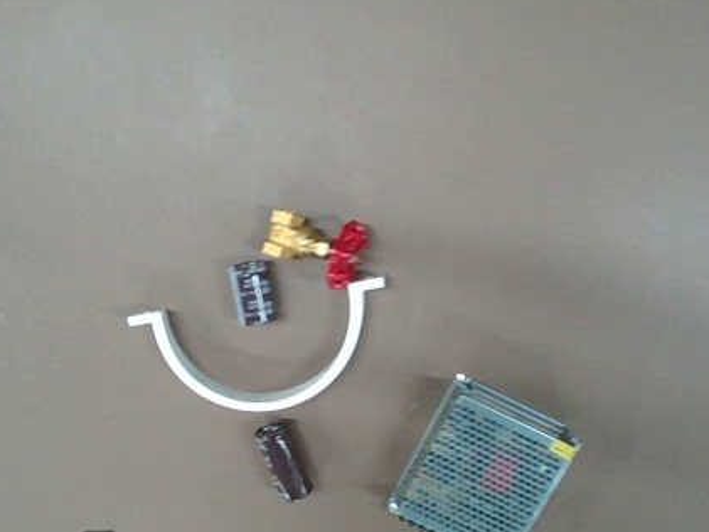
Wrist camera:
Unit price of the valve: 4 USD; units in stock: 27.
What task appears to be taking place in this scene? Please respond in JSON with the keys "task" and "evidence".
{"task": "unclear; possibly picking or sorting parts", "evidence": "several separate hardware items lie on a plain surface, and none is visibly being handled"}
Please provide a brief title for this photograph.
Assorted Hardware Parts on a Plain Surface
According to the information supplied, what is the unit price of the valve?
4 USD
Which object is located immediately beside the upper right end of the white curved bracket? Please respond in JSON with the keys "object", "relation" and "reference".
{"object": "red handle of the brass valve", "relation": "next to", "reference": "upper right end of the white curved bracket"}
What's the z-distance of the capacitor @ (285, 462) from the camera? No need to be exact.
I'd estimate 51 centimeters.
